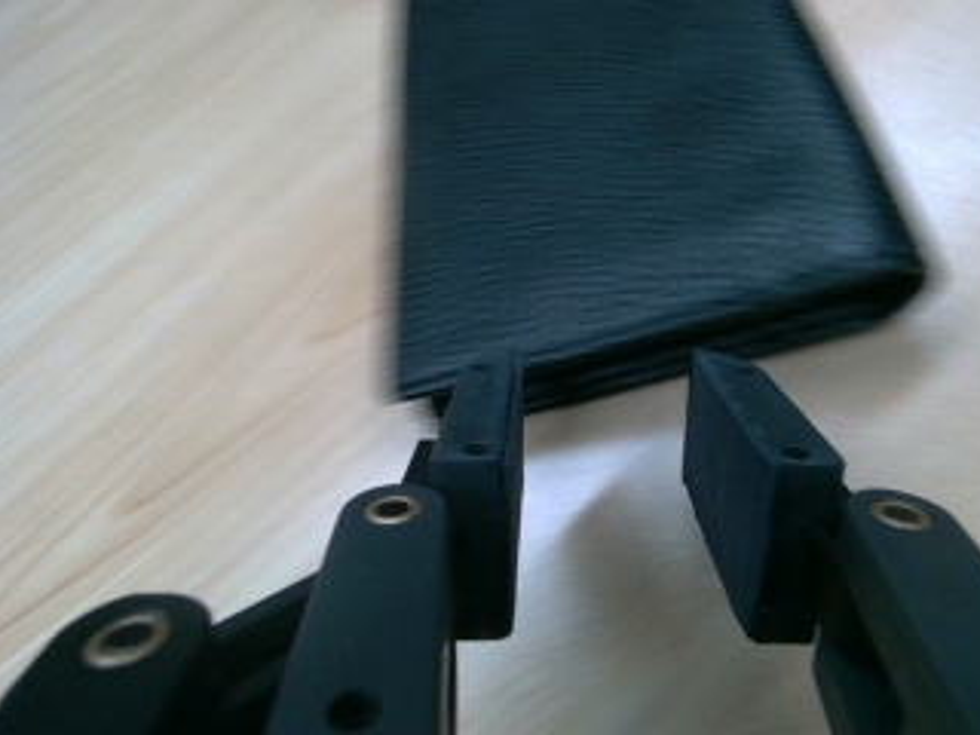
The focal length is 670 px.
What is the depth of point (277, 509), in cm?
14.2
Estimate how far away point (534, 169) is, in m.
0.152
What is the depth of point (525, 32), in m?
0.178
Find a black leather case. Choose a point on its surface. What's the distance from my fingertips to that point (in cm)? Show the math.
Where the fingertips would meet: at (602, 406), depth: about 11.2 cm
Black leather case: at (653, 212), depth: about 13.6 cm
Ahead = object depth - fingertip depth = 13.6 - 11.2 = 2.4 cm
Right of the fingertips: about 1.3 cm
Down from the fingertips: about -3.8 cm
Total distance = sqrt(ahead^2 + right^2 + down^2) = sqrt(2.4^2 + 1.3^2 + (-3.8)^2) = 4.7 cm
